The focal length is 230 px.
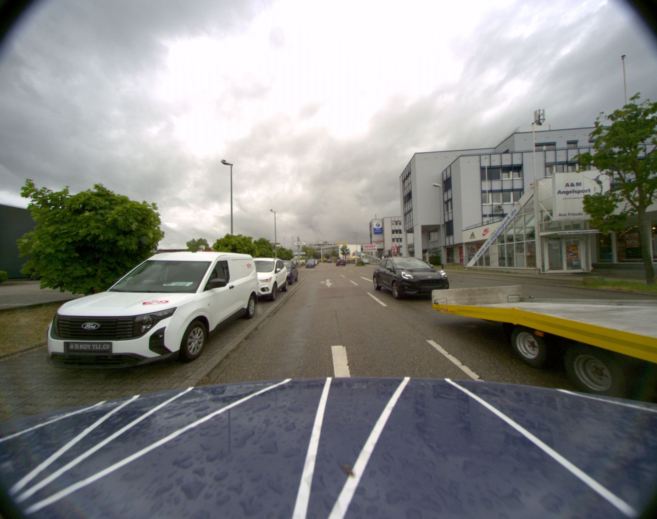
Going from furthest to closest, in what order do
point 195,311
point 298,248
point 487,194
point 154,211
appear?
point 298,248
point 487,194
point 154,211
point 195,311

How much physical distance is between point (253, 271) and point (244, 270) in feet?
2.26

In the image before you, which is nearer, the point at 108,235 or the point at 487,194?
the point at 108,235

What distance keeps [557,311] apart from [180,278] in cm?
781

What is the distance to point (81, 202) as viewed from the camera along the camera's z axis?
5021 mm

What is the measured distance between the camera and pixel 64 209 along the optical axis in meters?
5.63

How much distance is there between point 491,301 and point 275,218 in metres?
25.8

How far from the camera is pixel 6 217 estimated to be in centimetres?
1729

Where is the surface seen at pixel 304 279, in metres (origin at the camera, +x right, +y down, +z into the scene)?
(-2.05, 1.47, 18.95)

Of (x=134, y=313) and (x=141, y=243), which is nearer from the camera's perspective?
(x=134, y=313)

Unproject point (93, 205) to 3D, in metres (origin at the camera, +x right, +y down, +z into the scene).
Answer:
(-5.29, -1.26, 5.17)

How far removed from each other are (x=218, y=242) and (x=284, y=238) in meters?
31.8

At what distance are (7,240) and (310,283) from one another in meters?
23.0

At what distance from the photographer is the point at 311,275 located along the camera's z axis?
78.9 ft

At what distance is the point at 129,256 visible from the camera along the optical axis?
245 inches

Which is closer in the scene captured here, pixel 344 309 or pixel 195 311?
pixel 195 311

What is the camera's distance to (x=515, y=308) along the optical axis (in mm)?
5395

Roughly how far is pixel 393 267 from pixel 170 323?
7.33m

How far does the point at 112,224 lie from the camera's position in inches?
203

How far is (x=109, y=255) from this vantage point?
560 centimetres

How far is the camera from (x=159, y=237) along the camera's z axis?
6.87m

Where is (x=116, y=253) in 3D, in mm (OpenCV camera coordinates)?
(-5024, -195, 5428)

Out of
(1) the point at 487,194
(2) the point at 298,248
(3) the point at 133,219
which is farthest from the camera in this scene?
(2) the point at 298,248
